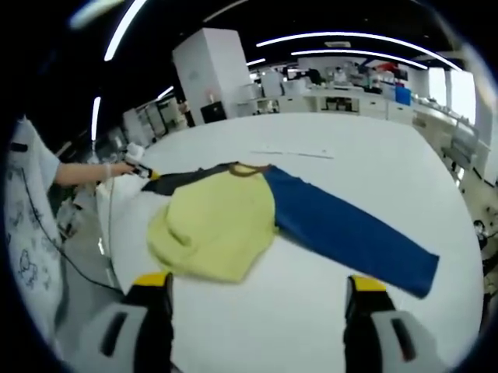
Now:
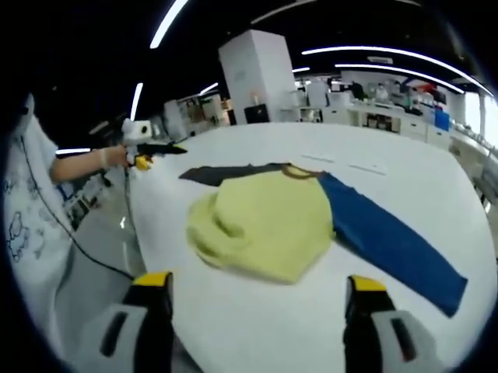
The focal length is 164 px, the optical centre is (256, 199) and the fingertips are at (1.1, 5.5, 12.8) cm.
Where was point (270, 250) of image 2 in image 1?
[214, 253]
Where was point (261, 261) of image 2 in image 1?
[207, 265]
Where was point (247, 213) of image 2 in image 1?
[196, 219]
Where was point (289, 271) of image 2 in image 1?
[233, 272]
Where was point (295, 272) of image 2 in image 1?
[239, 272]
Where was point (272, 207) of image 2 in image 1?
[218, 209]
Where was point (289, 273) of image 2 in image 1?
[233, 274]
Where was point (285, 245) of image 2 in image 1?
[229, 246]
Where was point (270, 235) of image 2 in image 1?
[215, 238]
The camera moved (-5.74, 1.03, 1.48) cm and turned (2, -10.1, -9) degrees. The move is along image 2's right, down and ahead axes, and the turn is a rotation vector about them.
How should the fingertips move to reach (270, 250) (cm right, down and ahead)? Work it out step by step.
In image 1: (214, 253)
Lens distortion: too large to triangulate
Depth by eye ≈ 24.0 cm
Right of the camera = (x - centre x) × depth / focal length = (270 - 256) × 24.0 / 164 = 2.0 cm
Down from the camera = (y - centre y) × depth / focal length = (250 - 199) × 24.0 / 164 = 7.5 cm
From the fingertips = (right, down, depth) - fingertips = (2.0, 7.5, 24.0) - (1.1, 5.5, 12.8) = (0.9, 2.0, 11.2) cm
Is that point where the fingertips would close? no
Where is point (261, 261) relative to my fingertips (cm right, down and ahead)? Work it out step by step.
In image 1: (207, 265)
Lens distortion: too large to triangulate
Depth by eye ≈ 22.8 cm
Right of the camera ≈ 0.7 cm
Down from the camera ≈ 9.0 cm
From the fingertips = (right, down, depth) - fingertips = (0.7, 9.0, 22.8) - (1.1, 5.5, 12.8) = (-0.4, 3.5, 10.0) cm
Is that point where the fingertips would close? no
